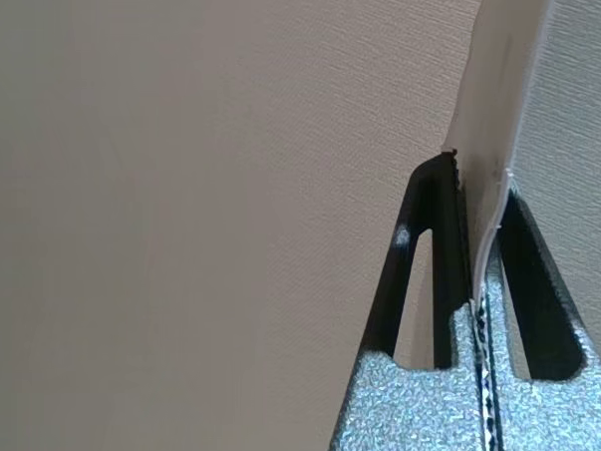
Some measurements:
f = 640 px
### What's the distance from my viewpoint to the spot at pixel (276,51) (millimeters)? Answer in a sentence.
The spot at pixel (276,51) appears at a camera distance of 226 millimeters.

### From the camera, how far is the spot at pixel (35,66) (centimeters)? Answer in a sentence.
Looking through the camera, the spot at pixel (35,66) is about 34.9 centimeters away.

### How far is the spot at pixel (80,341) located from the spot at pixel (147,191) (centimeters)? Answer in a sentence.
The straight-line distance between the spot at pixel (80,341) and the spot at pixel (147,191) is 12.4 centimeters.

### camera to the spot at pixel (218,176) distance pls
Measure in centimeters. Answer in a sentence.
The spot at pixel (218,176) lies at roughly 26.4 centimeters from the camera.

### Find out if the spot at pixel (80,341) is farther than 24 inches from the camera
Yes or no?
no

